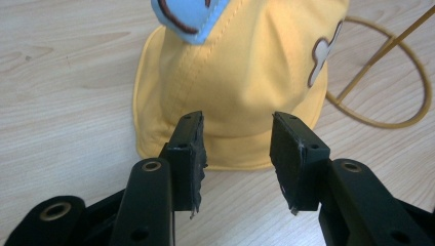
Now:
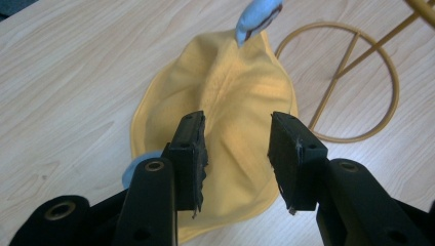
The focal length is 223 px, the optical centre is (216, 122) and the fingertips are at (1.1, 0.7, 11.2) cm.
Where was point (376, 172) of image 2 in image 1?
[403, 167]
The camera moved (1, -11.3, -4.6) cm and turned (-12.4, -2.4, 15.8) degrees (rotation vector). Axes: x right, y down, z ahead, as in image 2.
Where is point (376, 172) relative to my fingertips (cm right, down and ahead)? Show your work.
Same point in image 1: (403, 167)
Lens distortion: small
With the camera's turn undone = (403, 167) rotated by (12.4, 2.4, -15.8) degrees = (419, 64)
Parallax in y = 64 - 172 = -108 px
Pixels from centre = 64 - 122 = -58 px
Depth = (focal length * move down - pixels from centre * move ahead) / parallax = (223 * (-11.3) - (-58) * (-4.6)) / (-108) = (-2519.9 - 266.8) / (-108) = -2786.7 / (-108) = 25.8 cm
Right of the camera ≈ 18.7 cm
Down from the camera ≈ 5.9 cm
From the fingertips = (right, down, depth) - fingertips = (18.7, 5.9, 25.8) - (1.1, 0.7, 11.2) = (17.6, 5.2, 14.6) cm
Between the fingers? no
